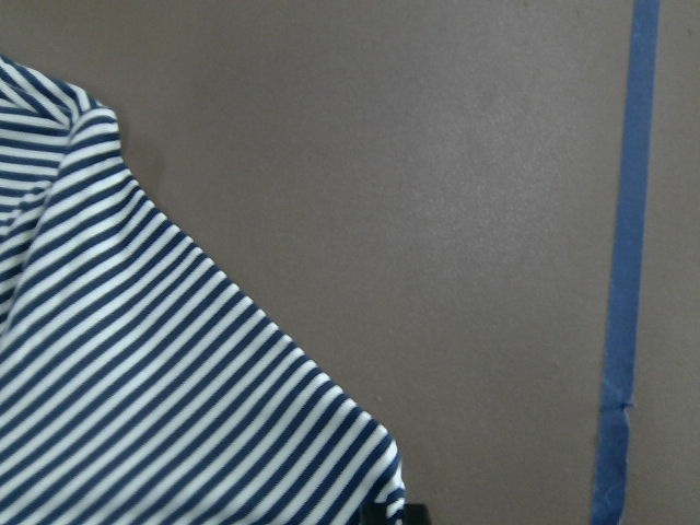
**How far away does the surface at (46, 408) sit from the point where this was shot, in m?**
0.160 m

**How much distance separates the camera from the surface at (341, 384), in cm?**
16.7 cm

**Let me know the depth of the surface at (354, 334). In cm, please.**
17.1 cm

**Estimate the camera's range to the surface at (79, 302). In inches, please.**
6.6 in

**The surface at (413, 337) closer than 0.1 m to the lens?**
no

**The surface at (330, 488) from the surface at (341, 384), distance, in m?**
0.031 m

